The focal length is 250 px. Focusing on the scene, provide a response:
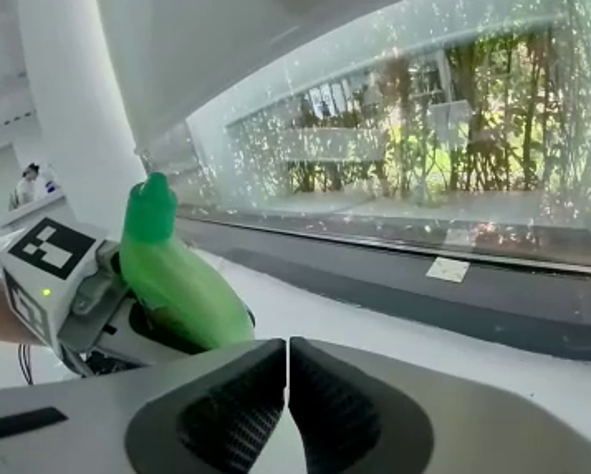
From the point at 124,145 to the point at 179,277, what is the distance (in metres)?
0.60

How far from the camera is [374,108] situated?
1.148 ft

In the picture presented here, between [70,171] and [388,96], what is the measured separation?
0.71 meters

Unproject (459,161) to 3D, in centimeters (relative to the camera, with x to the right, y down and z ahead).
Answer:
(23.5, -10.3, 31.4)

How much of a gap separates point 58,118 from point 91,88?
113mm

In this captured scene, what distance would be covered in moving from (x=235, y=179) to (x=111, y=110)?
38.1cm

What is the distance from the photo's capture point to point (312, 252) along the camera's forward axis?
38.3 centimetres

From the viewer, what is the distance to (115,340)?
14.9 centimetres

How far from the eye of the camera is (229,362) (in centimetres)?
8.4

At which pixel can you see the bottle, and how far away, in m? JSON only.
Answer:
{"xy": [174, 277], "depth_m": 0.152}

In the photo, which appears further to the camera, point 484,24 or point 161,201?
point 484,24

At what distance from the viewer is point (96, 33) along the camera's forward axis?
1.352 feet

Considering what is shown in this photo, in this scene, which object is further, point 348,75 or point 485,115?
point 348,75

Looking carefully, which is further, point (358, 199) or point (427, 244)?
point (358, 199)

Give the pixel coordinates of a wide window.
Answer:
(447, 145)

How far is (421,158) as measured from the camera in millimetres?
348

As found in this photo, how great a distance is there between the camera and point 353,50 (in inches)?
12.38

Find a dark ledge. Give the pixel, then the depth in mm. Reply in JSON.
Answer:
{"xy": [447, 287], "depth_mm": 234}

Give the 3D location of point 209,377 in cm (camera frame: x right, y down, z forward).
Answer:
(-2.7, 4.5, 7.3)

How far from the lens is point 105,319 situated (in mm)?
153
